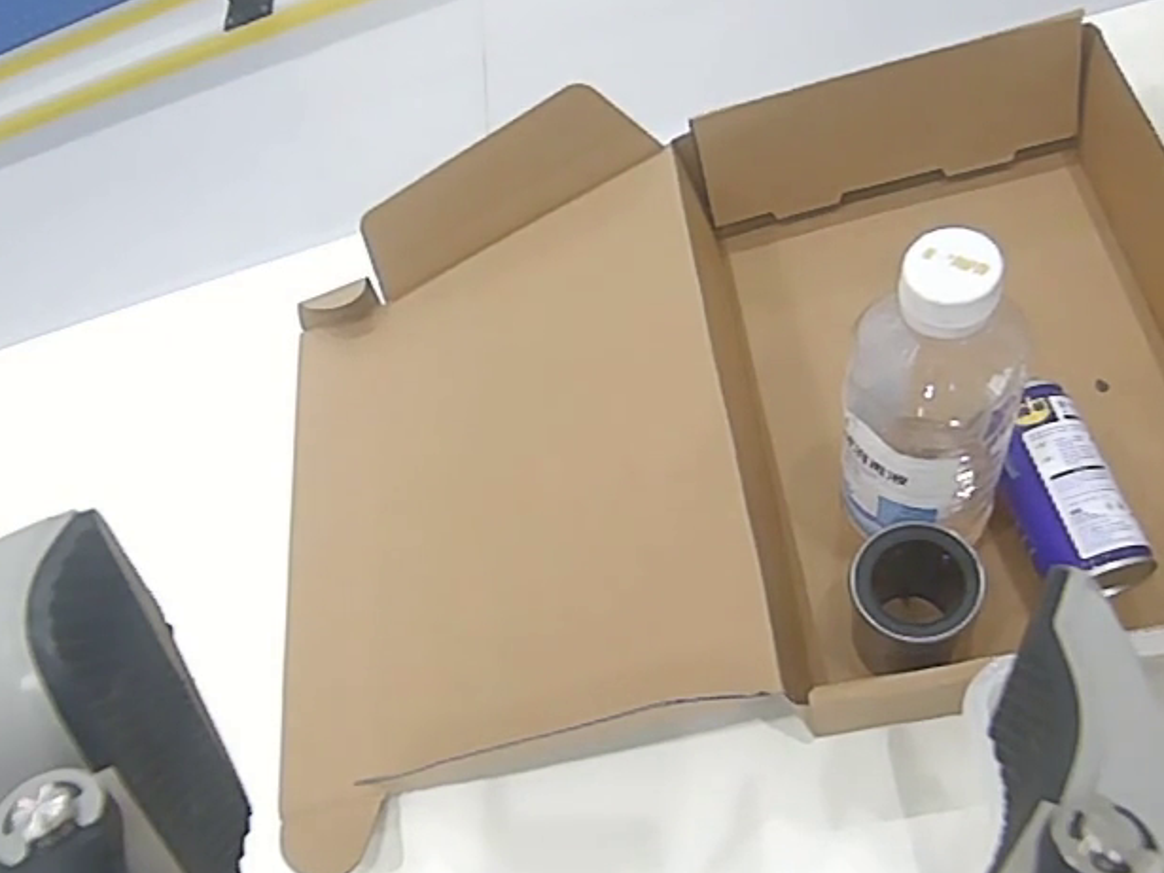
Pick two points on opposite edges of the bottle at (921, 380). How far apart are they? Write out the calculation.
Real size ≈ 5.7 cm
Edge pixels: (850, 365), (1017, 401)
Apparent size = √((1017 - 850)² + (401 - 365)²) = 171 px
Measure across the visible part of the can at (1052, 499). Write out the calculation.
Real size ≈ 4.2 cm
Edge pixels: (1015, 519), (1107, 471)
Apparent size = √((1107 - 1015)² + (519 - 471)²) = 104 px
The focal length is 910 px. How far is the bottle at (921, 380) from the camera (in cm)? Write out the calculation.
Depth = focal length × real size / apparent size = 910 × 5.7 / 171 = 30.3 cm
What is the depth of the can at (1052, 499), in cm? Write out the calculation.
Depth = focal length × real size / apparent size = 910 × 4.2 / 104 = 36.8 cm
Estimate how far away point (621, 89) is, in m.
1.81
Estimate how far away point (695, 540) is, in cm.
39.6
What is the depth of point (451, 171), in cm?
51.0
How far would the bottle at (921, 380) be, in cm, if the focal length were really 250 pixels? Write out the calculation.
Depth = focal length × real size / apparent size = 250 × 5.7 / 171 = 8.3 cm
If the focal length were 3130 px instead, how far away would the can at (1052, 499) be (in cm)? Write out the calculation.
Depth = focal length × real size / apparent size = 3130 × 4.2 / 104 = 126.4 cm
